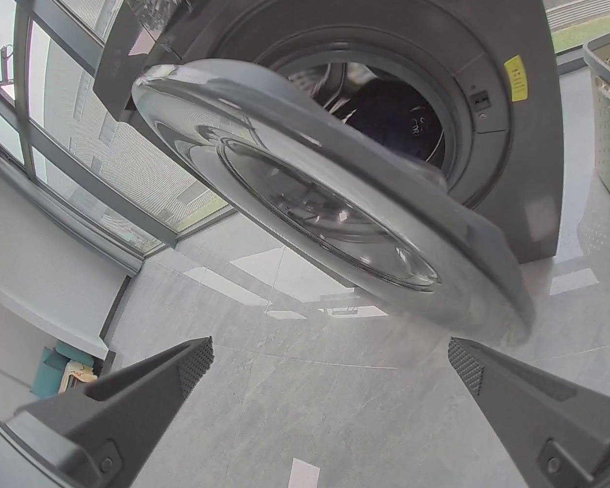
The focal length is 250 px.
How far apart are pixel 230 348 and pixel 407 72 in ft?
3.792

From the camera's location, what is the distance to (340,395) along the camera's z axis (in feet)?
2.123

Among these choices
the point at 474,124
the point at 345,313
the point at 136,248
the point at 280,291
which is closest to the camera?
the point at 474,124

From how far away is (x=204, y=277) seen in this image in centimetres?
163.2

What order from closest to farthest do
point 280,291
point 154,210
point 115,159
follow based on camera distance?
point 280,291, point 115,159, point 154,210

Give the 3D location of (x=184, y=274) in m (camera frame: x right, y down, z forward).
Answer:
(-0.964, 0.255, 1.951)

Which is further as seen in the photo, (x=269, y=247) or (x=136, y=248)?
(x=136, y=248)

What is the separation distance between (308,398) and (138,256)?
346.8 cm

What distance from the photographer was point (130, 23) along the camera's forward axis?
21.1cm

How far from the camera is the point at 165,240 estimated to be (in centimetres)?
247.2

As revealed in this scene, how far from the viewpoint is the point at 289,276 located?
1053mm

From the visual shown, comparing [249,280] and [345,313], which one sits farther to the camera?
[249,280]

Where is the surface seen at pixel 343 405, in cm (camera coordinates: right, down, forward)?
(9.5, 43.8, 62.7)

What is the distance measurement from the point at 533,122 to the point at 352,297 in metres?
0.668

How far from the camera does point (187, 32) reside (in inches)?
8.65

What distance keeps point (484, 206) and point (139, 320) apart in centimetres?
277.7

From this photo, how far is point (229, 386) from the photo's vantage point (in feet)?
3.133

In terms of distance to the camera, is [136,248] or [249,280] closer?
[249,280]

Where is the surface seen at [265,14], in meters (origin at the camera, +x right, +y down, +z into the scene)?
(-0.045, -0.234, 0.199)

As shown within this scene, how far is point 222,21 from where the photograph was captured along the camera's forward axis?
20.7cm

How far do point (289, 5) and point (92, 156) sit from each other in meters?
2.389

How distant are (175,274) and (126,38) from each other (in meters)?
2.129

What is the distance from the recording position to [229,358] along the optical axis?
104.0cm
